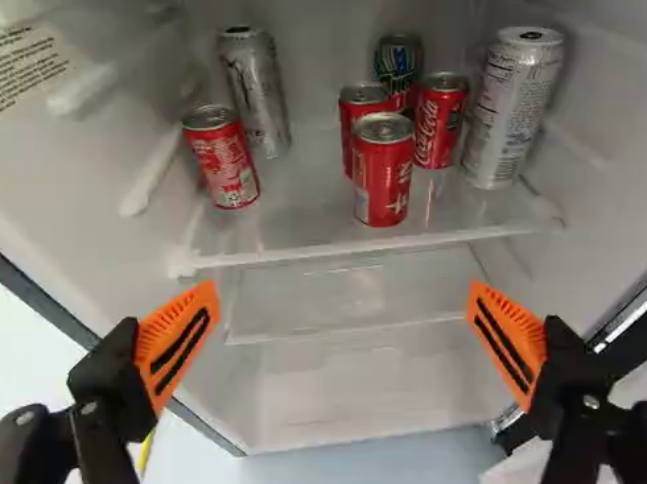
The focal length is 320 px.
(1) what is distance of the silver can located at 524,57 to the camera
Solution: 10.6 in
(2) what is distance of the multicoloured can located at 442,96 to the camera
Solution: 13.4 in
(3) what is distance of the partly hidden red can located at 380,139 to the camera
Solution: 10.5 in
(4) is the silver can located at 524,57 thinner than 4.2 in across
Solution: yep
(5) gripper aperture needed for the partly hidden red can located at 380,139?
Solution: 2.1 in
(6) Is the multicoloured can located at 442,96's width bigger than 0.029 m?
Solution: yep
